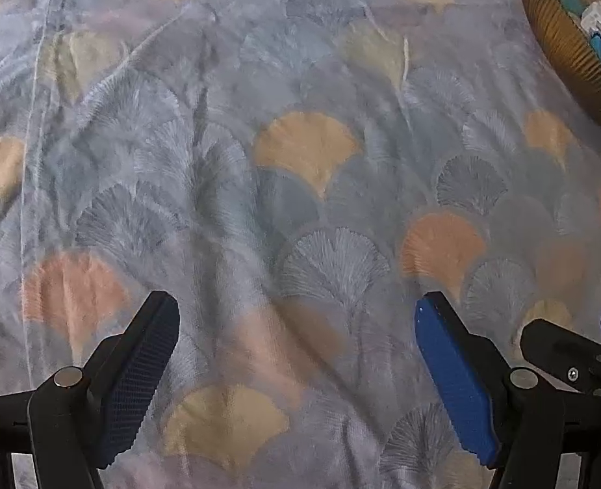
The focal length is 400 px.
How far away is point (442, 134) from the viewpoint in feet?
0.74

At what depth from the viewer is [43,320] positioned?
0.508 ft

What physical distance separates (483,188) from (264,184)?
0.435 feet

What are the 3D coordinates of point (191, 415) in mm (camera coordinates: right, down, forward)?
(-47, 77, 162)

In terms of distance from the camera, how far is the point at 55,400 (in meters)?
0.07

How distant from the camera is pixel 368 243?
19.9cm

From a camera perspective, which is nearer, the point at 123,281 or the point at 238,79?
the point at 123,281

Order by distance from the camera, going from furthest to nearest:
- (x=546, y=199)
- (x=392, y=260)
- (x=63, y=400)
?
(x=546, y=199) → (x=392, y=260) → (x=63, y=400)

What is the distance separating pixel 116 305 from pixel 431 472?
17.6 centimetres

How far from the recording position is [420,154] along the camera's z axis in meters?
0.22

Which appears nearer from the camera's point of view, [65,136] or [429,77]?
[65,136]

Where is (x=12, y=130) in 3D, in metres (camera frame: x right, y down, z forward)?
(-0.156, -0.056, 0.168)

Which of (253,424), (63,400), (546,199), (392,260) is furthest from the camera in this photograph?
(546,199)

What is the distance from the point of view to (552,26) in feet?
0.69

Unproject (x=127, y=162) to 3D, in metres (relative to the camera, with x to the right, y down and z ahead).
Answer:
(-0.085, -0.038, 0.180)

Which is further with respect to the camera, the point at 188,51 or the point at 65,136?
the point at 188,51

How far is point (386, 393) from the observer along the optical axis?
0.18 m

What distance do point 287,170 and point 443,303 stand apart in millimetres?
115

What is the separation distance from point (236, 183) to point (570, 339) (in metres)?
0.16

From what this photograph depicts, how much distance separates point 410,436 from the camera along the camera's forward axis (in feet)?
0.59

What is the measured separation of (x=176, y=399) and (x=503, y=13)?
14.68 inches

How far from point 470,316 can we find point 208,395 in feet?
0.46

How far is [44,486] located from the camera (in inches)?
1.84
